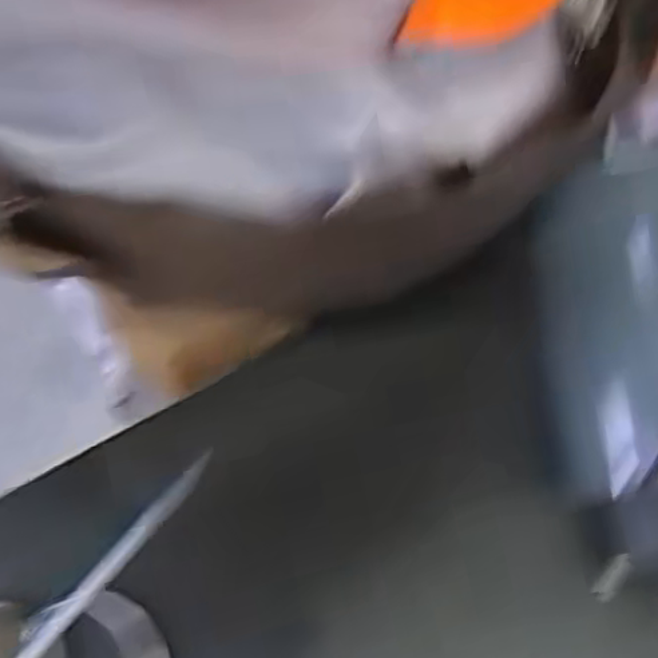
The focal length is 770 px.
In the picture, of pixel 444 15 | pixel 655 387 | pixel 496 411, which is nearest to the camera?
pixel 444 15

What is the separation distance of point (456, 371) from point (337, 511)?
81mm

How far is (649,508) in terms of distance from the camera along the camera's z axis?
0.268 m

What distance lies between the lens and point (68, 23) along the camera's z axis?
0.177 m

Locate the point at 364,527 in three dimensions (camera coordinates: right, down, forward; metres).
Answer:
(0.016, 0.087, 0.336)

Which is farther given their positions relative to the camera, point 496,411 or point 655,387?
point 496,411

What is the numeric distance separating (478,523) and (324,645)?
0.275ft

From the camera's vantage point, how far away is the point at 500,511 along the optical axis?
0.312 meters

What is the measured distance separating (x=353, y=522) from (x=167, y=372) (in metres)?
0.134

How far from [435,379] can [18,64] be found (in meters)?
0.199

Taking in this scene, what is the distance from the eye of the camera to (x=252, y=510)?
0.349 meters

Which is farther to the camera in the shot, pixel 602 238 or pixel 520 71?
pixel 602 238

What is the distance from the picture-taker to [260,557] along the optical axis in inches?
13.54

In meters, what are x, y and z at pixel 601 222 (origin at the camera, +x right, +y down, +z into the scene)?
(0.107, -0.042, 0.292)

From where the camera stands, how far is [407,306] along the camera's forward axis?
332 mm

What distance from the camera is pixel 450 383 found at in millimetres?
325

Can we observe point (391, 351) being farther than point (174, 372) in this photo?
No

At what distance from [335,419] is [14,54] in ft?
0.665

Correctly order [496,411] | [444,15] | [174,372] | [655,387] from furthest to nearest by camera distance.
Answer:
[174,372] → [496,411] → [655,387] → [444,15]

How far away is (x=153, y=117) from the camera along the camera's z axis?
0.193 m

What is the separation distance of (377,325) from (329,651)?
0.462 feet

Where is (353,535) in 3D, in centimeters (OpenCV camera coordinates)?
(1.2, 9.0, 33.6)

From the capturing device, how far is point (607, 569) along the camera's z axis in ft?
0.931
